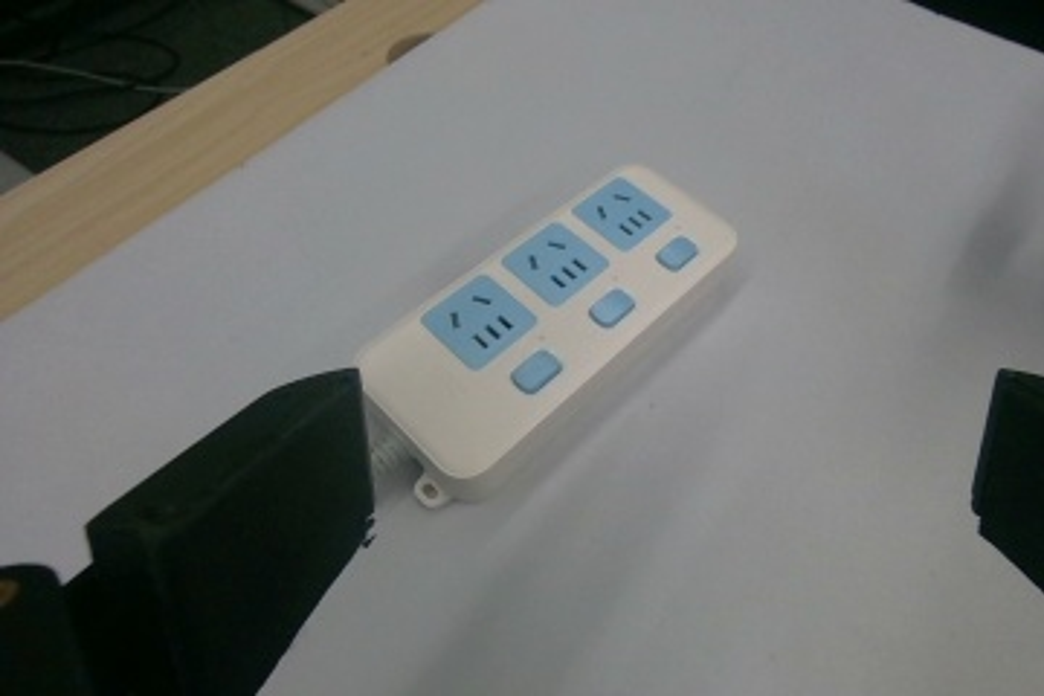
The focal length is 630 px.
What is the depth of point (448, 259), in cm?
29.9
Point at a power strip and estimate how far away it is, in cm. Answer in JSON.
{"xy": [479, 369], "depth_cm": 23.7}
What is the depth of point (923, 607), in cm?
23.5
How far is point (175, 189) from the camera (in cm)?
33.5
